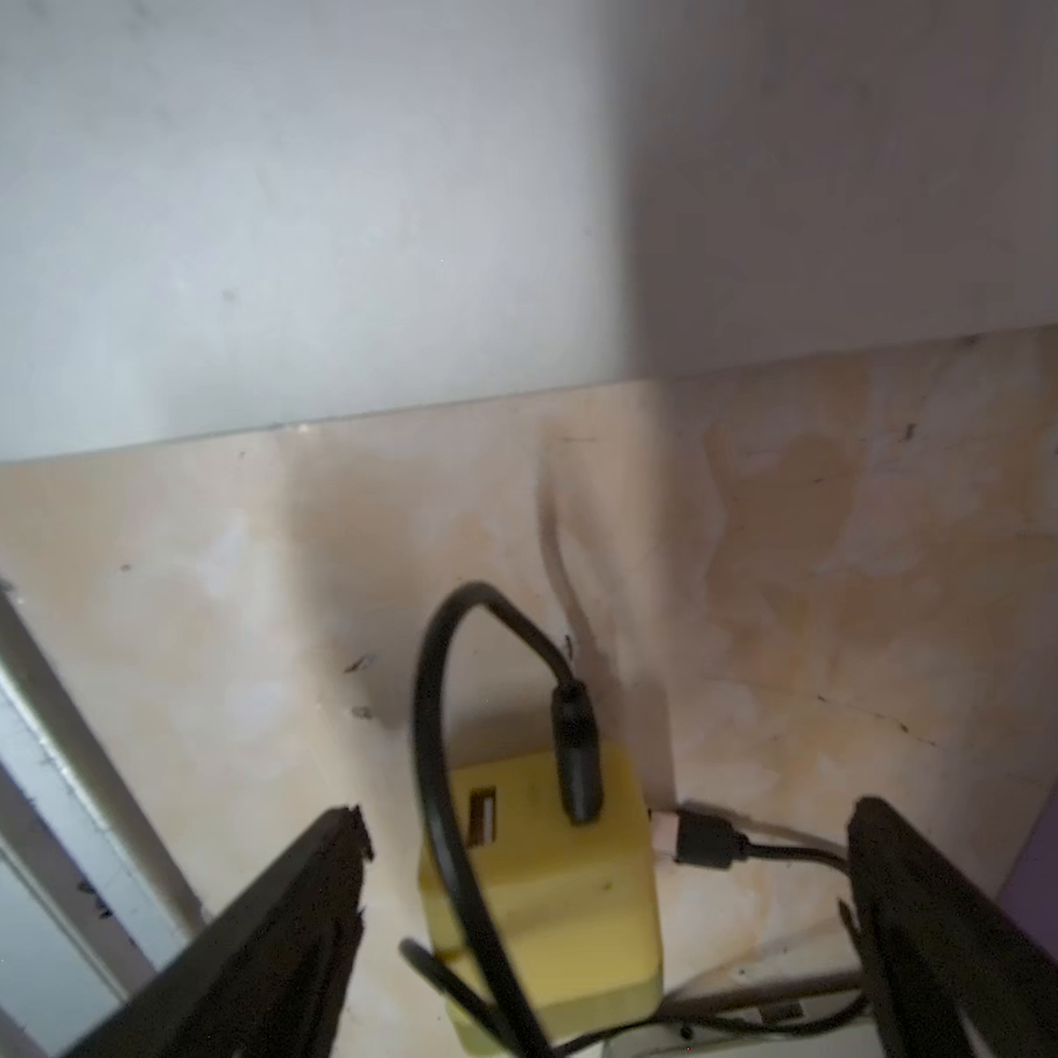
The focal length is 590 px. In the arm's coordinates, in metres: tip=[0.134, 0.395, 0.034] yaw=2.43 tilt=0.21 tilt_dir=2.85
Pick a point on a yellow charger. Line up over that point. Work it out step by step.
Yellow charger: pixel (553, 897)
Where the gripper would land: (597, 844)
Error right in the picture ≈ -0.007 m
Error up in the picture ≈ -0.007 m
Picture right, in the arm's axes = (cos(yaw), sin(yaw)) = (cos(2.43), sin(2.43)) = (-0.757, 0.653)
Picture up, in the arm's axes = (-sin(yaw), cos(yaw)) = (-0.653, -0.757)
Move = error right * picture right + error up * picture up = -0.007 * (-0.757, 0.653) + (-0.007) * (-0.653, -0.757) = (0.010, 0.001) m
Goal = tip + move = (0.134, 0.395) + (0.010, 0.001) = (0.144, 0.396) m
Length of the move = sqrt(0.010^2 + 0.001^2) = 0.010 m
Lined up to begin with (within 0.02 m)? 0.010 < 0.02, so yes
